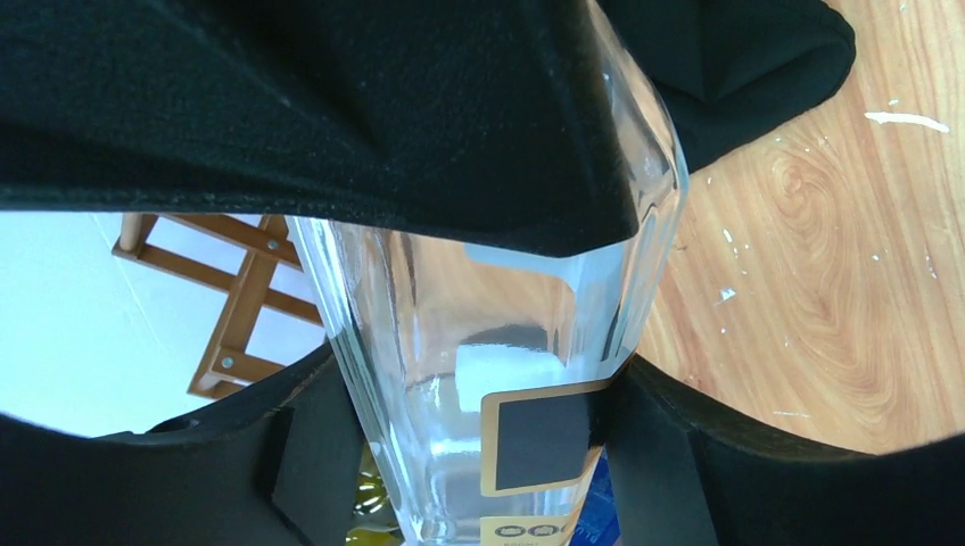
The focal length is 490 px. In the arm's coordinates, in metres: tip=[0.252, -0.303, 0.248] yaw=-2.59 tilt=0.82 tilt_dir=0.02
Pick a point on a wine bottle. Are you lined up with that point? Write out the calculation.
Wine bottle: pixel (478, 307)
Spot straight below the gripper: (752, 181)
Error right in the image: about 0.034 m (measured in the arm's xy plane; from this camera angle, the point appears left of the landing spot)
Error up in the image: about 0.044 m (measured in the arm's xy plane; from this camera angle, the point appears below the landing spot)
Image right, in the arm's axes = (cos(yaw), sin(yaw)) = (cos(-2.59), sin(-2.59)) = (-0.852, -0.524)
Image up, in the arm's axes = (-sin(yaw), cos(yaw)) = (0.524, -0.852)
Move = error right * image right + error up * image up = 0.034 * (-0.852, -0.524) + 0.044 * (0.524, -0.852) = (-0.006, -0.055) m
Goal = tip + move = (0.252, -0.303) + (-0.006, -0.055) = (0.246, -0.358) m
Length of the move = sqrt((-0.006)^2 + (-0.055)^2) = 0.055 m
Lined up (within 0.02 m)? 0.055 >= 0.02, so no
